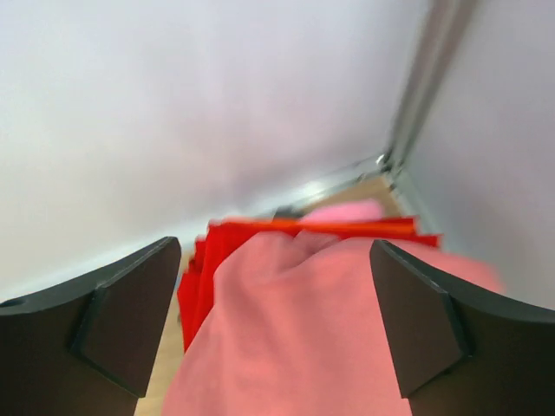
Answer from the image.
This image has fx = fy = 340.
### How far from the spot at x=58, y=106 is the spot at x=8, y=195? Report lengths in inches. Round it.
5 in

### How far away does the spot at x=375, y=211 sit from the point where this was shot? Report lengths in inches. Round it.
16 in

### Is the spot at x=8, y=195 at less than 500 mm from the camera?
Yes

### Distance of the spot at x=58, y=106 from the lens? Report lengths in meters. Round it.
0.25 m

